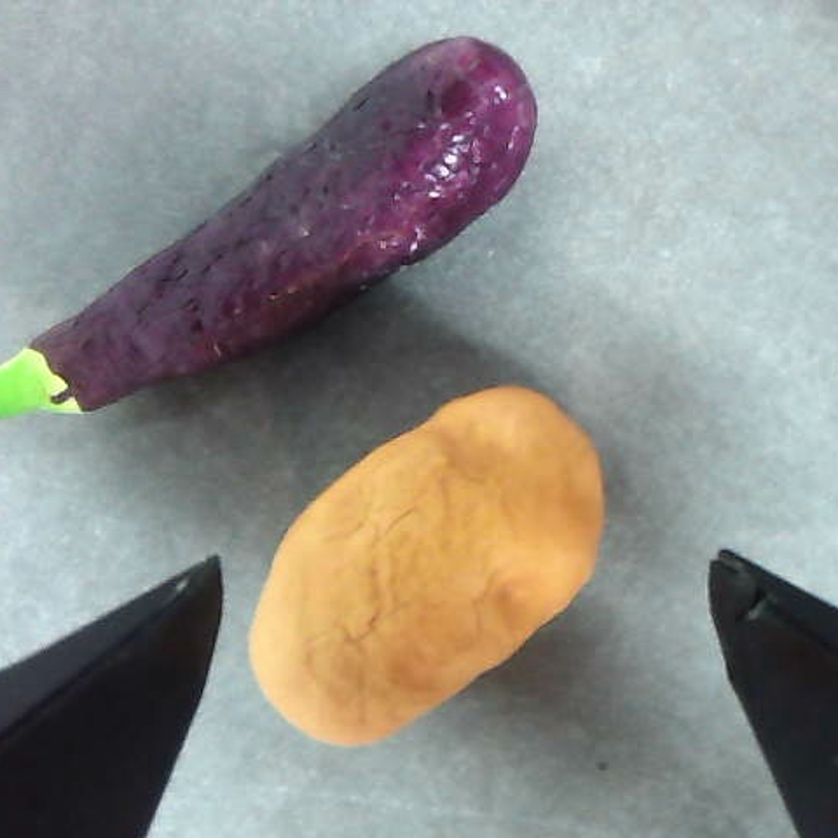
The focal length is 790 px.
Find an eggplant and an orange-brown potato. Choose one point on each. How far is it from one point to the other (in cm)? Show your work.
Eggplant: at (426, 147), depth ≈ 18.9 cm
Orange-brown potato: at (449, 545), depth ≈ 16.4 cm
Gap in the image plane ≈ 9.1 cm
Depth gap = 18.9 - 16.4 = 2.5 cm
Straight-line distance = sqrt(gap in the image plane^2 + depth gap^2) = sqrt(9.1^2 + 2.5^2) = 9.4 cm
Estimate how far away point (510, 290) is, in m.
0.22
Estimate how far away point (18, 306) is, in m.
0.26
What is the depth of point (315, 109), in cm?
23.6
